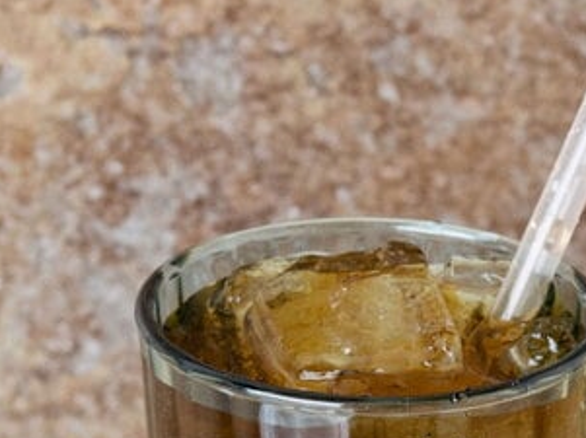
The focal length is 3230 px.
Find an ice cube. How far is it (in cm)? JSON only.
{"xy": [355, 326], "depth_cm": 57.0}
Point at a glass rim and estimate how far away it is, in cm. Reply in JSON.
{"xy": [361, 400], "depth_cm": 54.2}
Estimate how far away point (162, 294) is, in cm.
58.3
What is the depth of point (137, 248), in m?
0.78
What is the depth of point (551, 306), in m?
0.59
